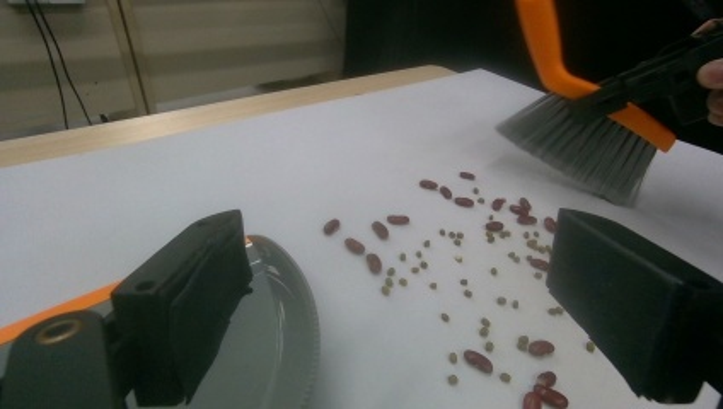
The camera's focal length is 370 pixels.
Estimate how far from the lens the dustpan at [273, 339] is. Roughly 20.1 centimeters
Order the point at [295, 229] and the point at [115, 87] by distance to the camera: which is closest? The point at [295, 229]
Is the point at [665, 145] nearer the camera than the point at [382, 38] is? Yes
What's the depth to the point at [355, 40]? Roughly 156.8 centimeters
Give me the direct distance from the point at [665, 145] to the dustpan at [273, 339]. Roughly 36.6 centimeters
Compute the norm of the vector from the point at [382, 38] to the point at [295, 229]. Roughly 139.0 centimeters
